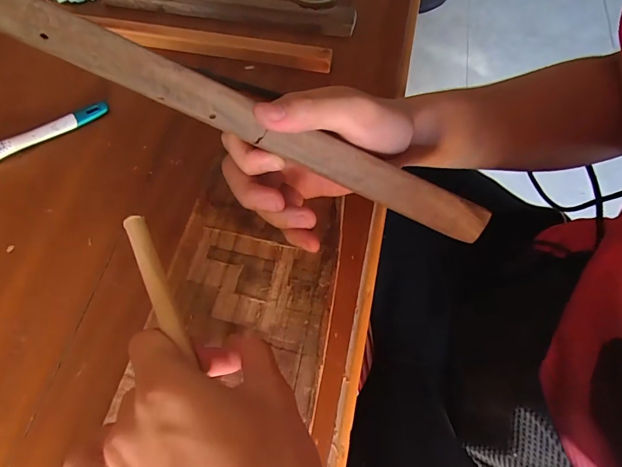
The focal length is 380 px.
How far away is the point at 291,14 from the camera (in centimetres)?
38.7

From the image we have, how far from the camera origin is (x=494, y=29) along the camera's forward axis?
1.449 m

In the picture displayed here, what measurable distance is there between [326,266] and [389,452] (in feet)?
0.692

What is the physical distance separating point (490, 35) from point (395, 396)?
1.501 meters

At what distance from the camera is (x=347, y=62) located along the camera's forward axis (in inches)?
15.48

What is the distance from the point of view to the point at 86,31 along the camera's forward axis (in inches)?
6.88

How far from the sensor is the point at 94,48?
0.177m

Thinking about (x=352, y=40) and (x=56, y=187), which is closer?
(x=56, y=187)

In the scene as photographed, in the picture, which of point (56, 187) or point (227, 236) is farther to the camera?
point (56, 187)

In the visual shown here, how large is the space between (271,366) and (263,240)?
0.099m

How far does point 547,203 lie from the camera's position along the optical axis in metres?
0.466

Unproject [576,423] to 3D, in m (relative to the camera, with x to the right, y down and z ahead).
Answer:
(0.158, 0.113, 0.255)

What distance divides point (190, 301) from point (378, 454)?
23.9 cm

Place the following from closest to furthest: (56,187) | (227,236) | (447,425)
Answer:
(227,236)
(56,187)
(447,425)

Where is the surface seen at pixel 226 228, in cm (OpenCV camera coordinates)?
(-6.3, -0.4, 27.2)

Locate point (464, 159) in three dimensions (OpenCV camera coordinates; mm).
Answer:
(121, -60, 313)

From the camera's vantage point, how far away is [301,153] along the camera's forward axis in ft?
0.697

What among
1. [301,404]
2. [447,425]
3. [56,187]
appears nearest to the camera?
[301,404]

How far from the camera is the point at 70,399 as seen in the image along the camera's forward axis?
0.257 m

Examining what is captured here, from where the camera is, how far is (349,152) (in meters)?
0.219

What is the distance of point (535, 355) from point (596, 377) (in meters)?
0.106

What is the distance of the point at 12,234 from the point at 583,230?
52.8cm

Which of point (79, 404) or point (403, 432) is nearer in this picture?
point (79, 404)
